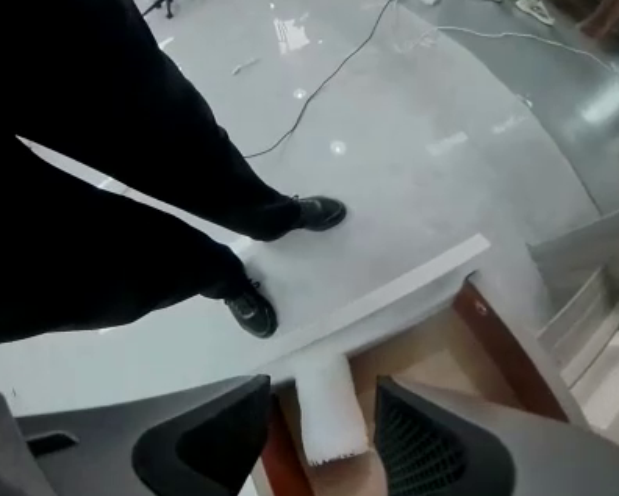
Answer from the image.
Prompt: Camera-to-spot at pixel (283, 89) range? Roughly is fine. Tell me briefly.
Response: Estimated at 973 millimetres.

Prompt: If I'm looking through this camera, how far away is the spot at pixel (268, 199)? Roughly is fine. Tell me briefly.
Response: The spot at pixel (268, 199) sits about 587 millimetres away.

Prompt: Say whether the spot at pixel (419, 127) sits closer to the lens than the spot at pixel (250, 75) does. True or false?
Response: true

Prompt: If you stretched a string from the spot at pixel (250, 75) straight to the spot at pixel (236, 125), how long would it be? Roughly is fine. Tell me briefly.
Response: I get 338 millimetres.

